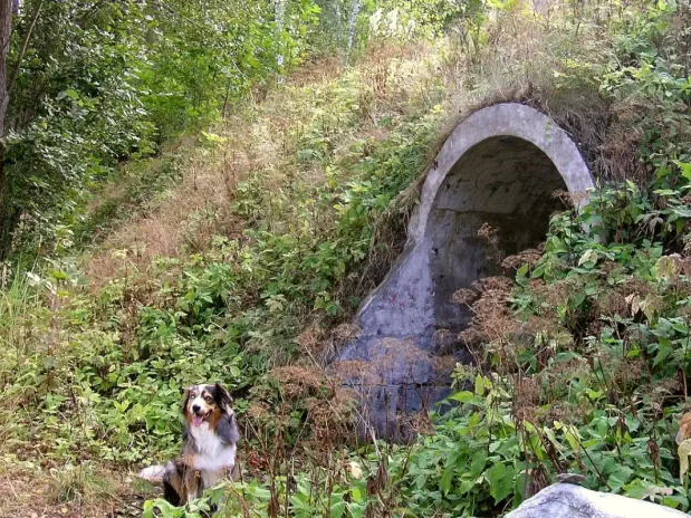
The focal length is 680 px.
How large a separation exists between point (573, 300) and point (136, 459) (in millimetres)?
4216

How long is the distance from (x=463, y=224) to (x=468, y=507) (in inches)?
180

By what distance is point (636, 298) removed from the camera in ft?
13.0

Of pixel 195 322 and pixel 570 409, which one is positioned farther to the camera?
pixel 195 322

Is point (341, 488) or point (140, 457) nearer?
point (341, 488)

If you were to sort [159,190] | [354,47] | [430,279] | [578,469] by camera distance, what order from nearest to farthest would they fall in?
[578,469], [430,279], [159,190], [354,47]

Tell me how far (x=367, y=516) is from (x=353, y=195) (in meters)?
5.29

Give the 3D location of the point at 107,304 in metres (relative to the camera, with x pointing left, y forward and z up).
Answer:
(2.97, 8.63, -0.57)

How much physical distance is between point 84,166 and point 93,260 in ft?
6.91

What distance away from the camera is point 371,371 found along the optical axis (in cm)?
461

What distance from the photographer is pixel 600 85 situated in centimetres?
652

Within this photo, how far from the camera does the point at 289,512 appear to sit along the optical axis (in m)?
3.80

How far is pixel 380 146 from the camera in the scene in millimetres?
9250

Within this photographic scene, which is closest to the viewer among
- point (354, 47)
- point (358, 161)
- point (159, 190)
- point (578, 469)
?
point (578, 469)

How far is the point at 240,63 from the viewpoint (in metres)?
13.6

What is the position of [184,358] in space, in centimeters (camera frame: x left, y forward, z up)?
(181, 774, -112)

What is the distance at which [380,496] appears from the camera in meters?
3.64

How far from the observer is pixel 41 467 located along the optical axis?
5843 millimetres

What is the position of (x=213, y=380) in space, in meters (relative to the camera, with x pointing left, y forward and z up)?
(1.43, 7.46, -1.31)

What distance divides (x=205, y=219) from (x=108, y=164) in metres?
4.57

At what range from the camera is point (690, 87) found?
20.0 ft

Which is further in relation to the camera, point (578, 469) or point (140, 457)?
point (140, 457)

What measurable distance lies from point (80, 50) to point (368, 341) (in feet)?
18.1
